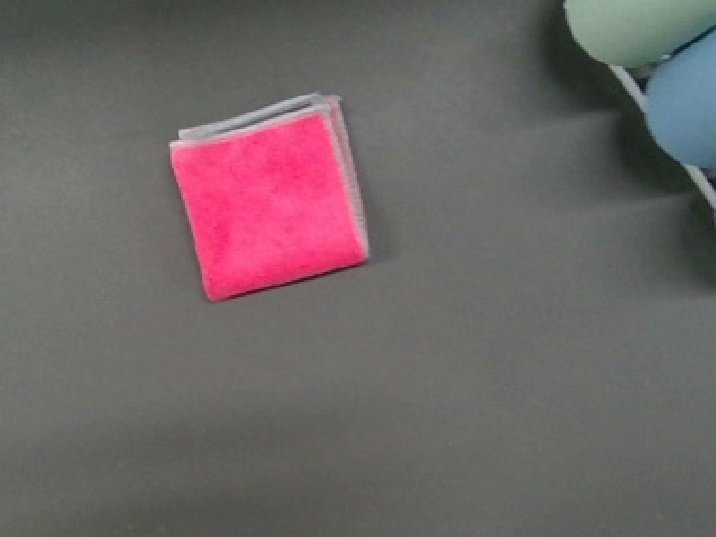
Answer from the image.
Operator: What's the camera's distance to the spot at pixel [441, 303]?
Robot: 54.2 centimetres
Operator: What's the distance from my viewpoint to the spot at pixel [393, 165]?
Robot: 53.4 centimetres
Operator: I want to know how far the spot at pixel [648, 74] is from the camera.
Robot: 52.1 centimetres
